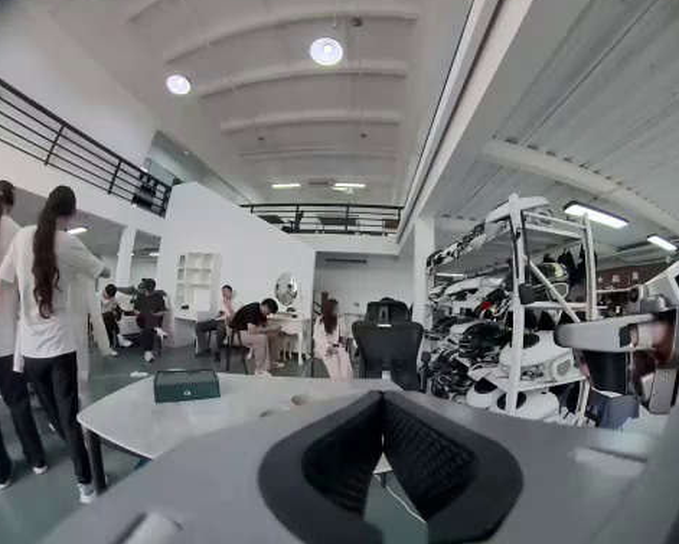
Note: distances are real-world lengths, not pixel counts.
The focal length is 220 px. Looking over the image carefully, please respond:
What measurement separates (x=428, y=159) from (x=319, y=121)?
4414 millimetres

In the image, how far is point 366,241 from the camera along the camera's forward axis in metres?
5.156

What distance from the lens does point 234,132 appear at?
5851mm

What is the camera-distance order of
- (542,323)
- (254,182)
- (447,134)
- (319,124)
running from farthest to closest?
(254,182) > (319,124) > (447,134) > (542,323)

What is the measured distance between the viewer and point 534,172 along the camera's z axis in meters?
1.567

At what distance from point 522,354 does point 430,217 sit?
261.1 cm

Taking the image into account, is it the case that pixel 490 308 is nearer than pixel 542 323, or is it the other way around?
pixel 490 308

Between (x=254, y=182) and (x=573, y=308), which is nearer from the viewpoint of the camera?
(x=573, y=308)

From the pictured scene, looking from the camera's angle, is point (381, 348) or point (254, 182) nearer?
point (381, 348)

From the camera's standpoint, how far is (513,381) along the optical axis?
2.689ft

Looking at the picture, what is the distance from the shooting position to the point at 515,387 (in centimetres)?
80.9

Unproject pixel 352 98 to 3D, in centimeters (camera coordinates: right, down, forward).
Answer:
(15.7, -408.9, 444.4)

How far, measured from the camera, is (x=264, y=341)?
10.107 feet

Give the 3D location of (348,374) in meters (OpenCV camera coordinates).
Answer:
(0.074, 1.194, 2.398)

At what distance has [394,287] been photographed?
5.095m

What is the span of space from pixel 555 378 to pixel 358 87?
586.2cm

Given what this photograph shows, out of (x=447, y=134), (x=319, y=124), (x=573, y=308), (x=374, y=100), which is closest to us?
(x=573, y=308)

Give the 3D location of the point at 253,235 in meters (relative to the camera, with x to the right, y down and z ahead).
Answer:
(-1.812, -0.753, 4.519)

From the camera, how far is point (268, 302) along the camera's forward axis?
3.397 meters

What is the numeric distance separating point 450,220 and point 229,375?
150.14 inches

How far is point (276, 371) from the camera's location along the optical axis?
10.420 feet

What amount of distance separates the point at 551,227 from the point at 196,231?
5.747 meters

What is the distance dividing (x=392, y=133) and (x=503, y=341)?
19.336 feet
